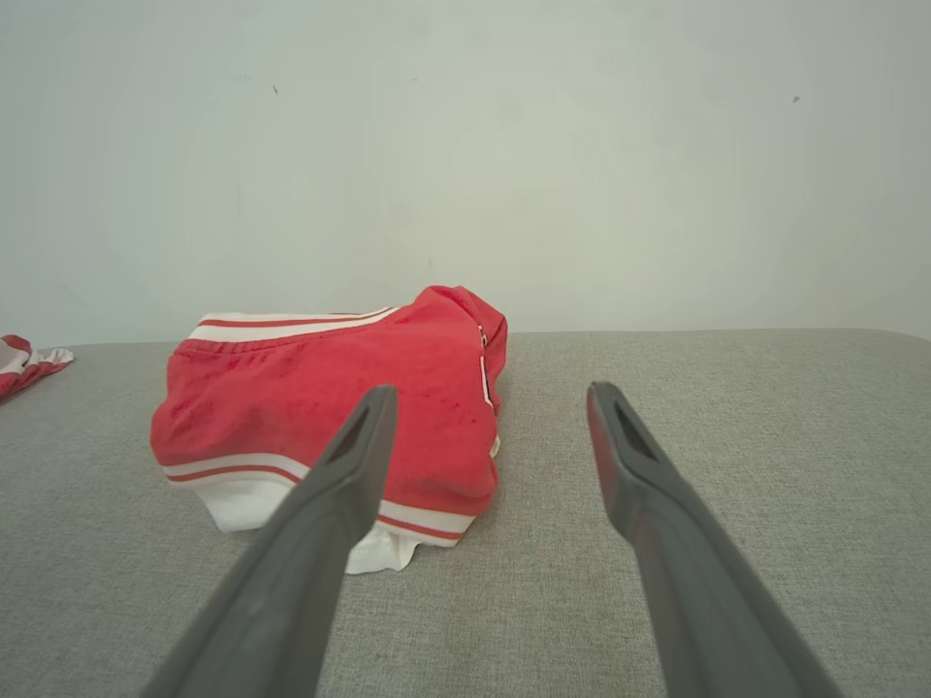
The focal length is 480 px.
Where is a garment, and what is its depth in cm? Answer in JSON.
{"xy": [272, 374], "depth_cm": 21.6}
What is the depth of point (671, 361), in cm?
39.0
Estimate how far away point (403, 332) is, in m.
0.24
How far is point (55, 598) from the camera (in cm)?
22.3
